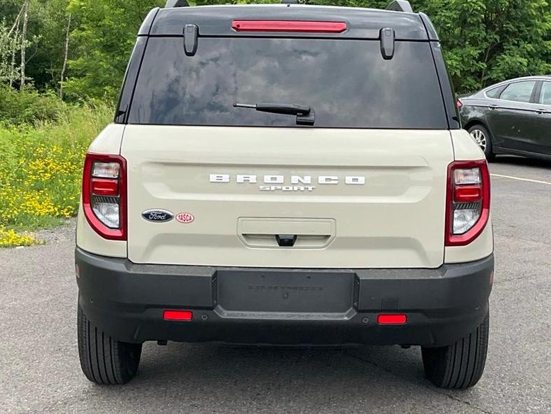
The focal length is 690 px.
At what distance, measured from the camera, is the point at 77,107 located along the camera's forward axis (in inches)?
735

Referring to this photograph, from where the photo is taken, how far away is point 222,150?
113 inches

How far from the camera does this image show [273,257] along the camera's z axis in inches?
114

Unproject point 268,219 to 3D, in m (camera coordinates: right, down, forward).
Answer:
(-0.03, 0.05, 2.89)

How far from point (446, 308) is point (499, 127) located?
1041 cm

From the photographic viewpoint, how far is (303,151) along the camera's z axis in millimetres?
2880

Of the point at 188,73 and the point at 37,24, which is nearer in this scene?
the point at 188,73

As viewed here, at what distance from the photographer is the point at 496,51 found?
69.6 ft

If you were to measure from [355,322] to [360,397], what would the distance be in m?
0.78

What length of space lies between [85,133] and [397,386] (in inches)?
411

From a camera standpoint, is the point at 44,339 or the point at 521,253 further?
the point at 521,253

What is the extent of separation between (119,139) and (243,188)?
0.58 meters

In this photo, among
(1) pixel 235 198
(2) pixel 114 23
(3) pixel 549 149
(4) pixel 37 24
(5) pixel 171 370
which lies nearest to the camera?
(1) pixel 235 198

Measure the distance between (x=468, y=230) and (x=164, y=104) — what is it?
4.72 feet

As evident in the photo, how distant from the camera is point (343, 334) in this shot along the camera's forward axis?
2.92 metres

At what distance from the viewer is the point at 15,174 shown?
10095mm

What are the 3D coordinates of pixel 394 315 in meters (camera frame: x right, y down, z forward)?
(0.50, 0.46, 2.89)

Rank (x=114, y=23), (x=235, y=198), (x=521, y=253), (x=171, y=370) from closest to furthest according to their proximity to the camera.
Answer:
(x=235, y=198)
(x=171, y=370)
(x=521, y=253)
(x=114, y=23)

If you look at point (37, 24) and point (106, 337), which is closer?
point (106, 337)

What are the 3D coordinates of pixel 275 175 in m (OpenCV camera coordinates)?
(0.00, -0.13, 2.88)

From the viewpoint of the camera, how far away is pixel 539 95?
11947 mm

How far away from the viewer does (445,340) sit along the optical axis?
3.05 metres

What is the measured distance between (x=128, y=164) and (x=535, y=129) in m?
10.4
